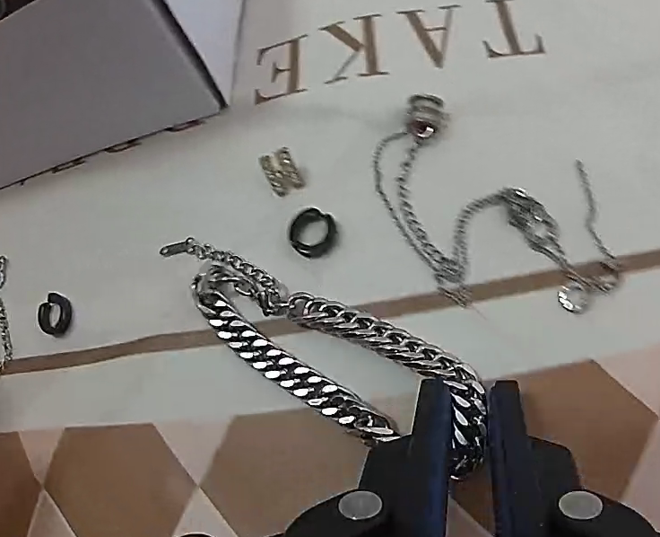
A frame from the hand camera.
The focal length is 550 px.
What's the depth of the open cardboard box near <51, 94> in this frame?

around 15.8 cm

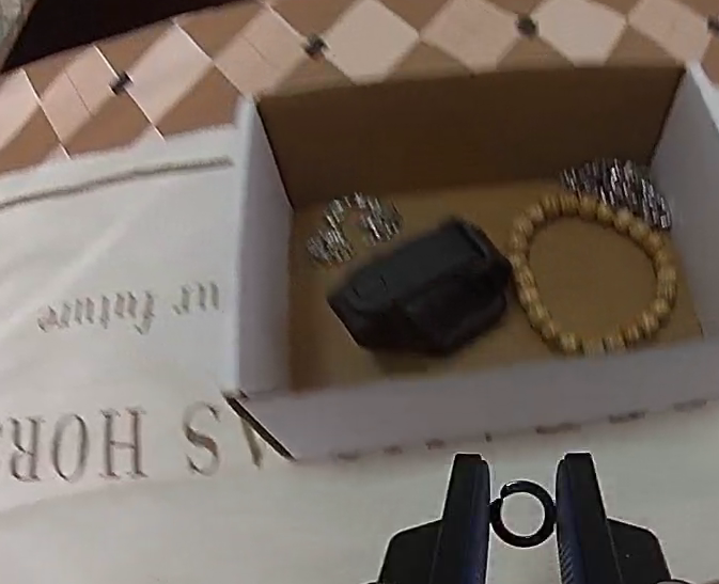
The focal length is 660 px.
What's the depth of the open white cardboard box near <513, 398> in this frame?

around 20.2 cm

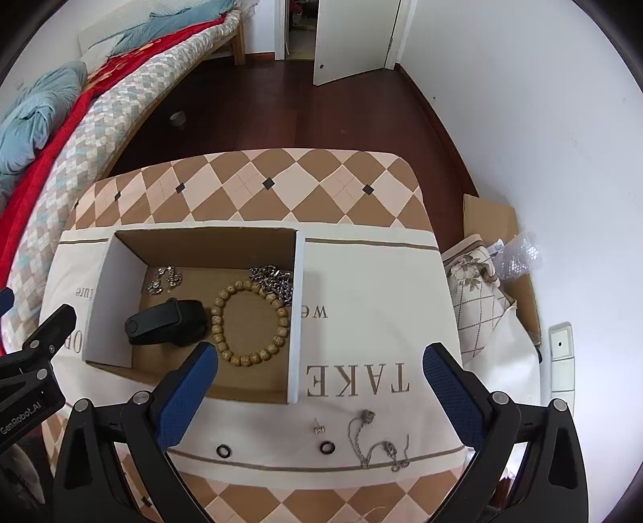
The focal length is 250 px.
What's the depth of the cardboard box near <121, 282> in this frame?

around 18.0 cm

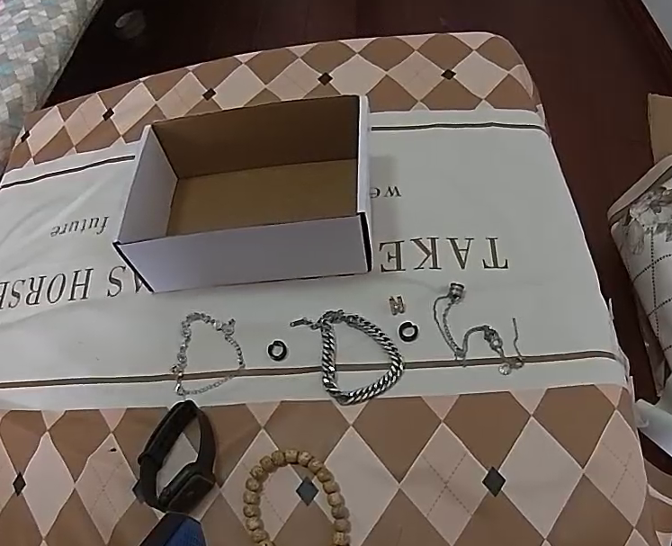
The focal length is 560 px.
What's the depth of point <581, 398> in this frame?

around 34.1 cm

